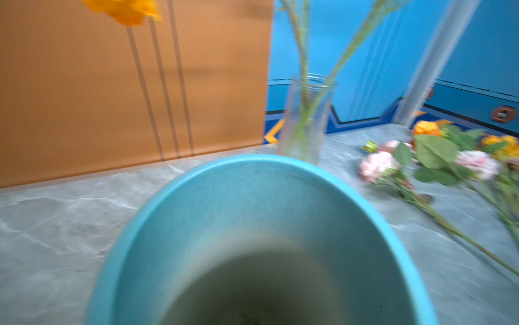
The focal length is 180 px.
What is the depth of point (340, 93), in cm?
56.3
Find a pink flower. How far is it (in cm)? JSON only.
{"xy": [375, 164], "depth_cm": 38.9}
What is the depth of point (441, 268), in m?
0.263
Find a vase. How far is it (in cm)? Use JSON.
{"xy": [310, 95], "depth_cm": 26.1}
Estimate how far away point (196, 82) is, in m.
0.397
